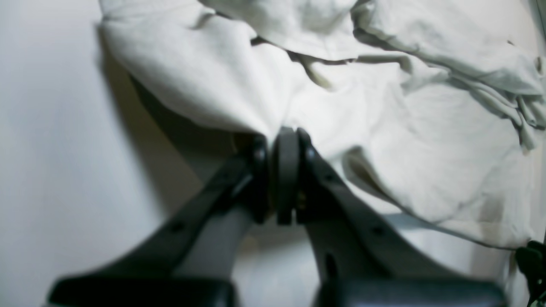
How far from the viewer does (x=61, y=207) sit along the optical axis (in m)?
0.145

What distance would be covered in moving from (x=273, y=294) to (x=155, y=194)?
12.3 centimetres

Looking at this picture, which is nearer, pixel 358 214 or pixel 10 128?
pixel 358 214

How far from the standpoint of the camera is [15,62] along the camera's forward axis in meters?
0.138

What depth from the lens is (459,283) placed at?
0.135ft

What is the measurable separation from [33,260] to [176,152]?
0.106 meters

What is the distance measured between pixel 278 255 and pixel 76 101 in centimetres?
18.2

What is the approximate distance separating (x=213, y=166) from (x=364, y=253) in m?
0.137

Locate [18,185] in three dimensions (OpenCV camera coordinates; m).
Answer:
(-0.157, 0.018, 0.137)

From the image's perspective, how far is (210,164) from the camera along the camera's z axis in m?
0.174

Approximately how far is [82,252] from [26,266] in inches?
1.16

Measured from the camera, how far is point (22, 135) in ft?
0.455

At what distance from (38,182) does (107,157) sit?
4.0cm

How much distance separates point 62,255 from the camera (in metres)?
0.145

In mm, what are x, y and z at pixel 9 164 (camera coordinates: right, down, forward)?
(-161, 5, 136)

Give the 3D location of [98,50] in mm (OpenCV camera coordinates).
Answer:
(-120, -70, 153)

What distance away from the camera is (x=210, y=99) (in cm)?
11.3

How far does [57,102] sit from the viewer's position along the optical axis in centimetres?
14.5

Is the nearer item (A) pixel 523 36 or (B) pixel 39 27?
(B) pixel 39 27

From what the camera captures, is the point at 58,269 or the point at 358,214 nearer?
the point at 358,214

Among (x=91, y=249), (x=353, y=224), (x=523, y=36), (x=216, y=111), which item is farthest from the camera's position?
(x=523, y=36)

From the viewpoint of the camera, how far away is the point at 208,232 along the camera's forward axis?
0.065 meters

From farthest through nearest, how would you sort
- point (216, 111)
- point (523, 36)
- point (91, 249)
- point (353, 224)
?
point (523, 36) > point (91, 249) > point (216, 111) > point (353, 224)
